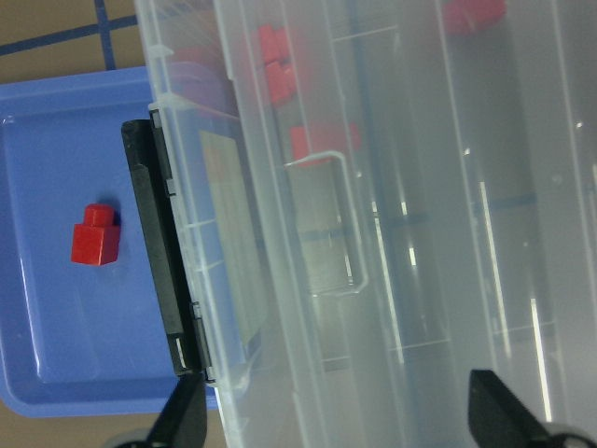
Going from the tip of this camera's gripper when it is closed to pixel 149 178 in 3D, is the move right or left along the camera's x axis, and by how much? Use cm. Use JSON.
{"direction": "left", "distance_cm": 11.1}

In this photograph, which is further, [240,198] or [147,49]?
[240,198]

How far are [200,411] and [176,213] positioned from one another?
15.8 cm

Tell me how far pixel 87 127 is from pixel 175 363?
0.267 meters

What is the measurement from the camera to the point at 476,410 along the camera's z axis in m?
0.141

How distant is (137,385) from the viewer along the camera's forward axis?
1.463 feet

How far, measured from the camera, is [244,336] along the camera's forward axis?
30.1cm

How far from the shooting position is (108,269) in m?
0.445

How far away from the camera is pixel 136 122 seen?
279mm

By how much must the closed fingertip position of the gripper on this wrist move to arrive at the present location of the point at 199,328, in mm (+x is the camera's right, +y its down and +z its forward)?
(-77, 8, 115)

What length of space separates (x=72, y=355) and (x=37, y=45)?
32.0 centimetres

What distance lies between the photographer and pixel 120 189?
1.429 feet

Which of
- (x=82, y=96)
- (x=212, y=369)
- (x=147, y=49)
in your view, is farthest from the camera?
(x=82, y=96)

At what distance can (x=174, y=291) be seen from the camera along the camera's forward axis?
28.8cm

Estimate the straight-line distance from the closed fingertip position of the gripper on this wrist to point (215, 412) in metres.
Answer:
0.330

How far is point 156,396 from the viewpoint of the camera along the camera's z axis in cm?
43.1

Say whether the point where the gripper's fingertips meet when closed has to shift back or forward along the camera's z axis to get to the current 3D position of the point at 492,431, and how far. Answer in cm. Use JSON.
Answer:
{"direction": "back", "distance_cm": 3.2}

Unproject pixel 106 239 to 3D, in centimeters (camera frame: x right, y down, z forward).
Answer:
(-18.7, 1.3, 41.7)

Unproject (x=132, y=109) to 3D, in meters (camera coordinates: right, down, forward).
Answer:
(-0.164, -0.114, 0.423)

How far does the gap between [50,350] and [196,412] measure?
40.6cm

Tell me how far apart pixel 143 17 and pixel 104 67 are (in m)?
0.200

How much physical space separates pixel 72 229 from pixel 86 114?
0.117 meters

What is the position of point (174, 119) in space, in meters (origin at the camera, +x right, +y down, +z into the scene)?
(-0.074, -0.062, 0.255)

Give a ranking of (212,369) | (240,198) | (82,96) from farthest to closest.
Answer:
1. (82,96)
2. (240,198)
3. (212,369)

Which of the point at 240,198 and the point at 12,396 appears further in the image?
the point at 12,396

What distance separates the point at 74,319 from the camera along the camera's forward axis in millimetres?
452

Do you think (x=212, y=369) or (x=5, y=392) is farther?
(x=5, y=392)
